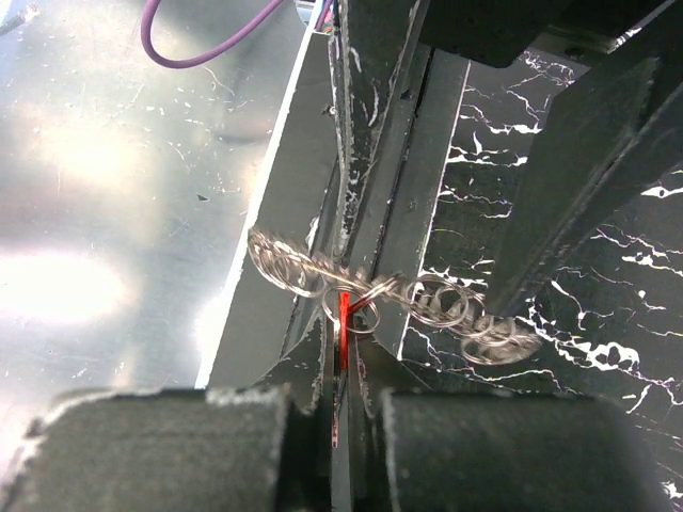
<question>In three-dimensional space, how far apart are the point at (165, 152) and the point at (40, 165)? No need to be exact.</question>
<answer>Roughly 0.13m</answer>
<question>Estimate the camera's range to the point at (40, 165). No need to be exact.</question>
<answer>Roughly 0.42m</answer>
<question>Compute the norm of the vector from the point at (552, 350) to the point at (28, 323). No need to be exact.</question>
<answer>Roughly 0.49m</answer>
<question>If you measured straight from the point at (111, 37) to the point at (185, 334) with a ruler, what would you get? No need to be exact.</question>
<answer>Roughly 0.33m</answer>
